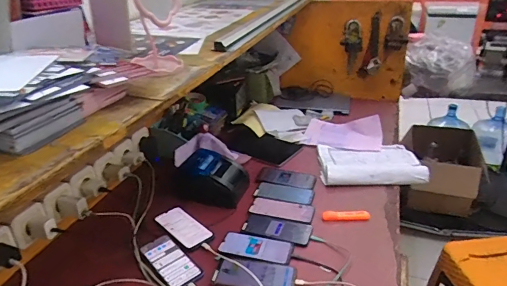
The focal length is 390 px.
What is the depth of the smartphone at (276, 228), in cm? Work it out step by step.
Edge pixels: (244, 223), (310, 236)
Actual span across the line of sight ≈ 16.7 cm
Span in pixels = √((310 - 244)² + (236 - 223)²) = 67 px
Distance = focal length × actual span / span in pixels = 390 × 16.7 / 67 = 97.2 cm
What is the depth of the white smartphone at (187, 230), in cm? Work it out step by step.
Edge pixels: (161, 213), (200, 244)
Actual span across the line of sight ≈ 12.4 cm
Span in pixels = √((200 - 161)² + (244 - 213)²) = 50 px
Distance = focal length × actual span / span in pixels = 390 × 12.4 / 50 = 96.7 cm
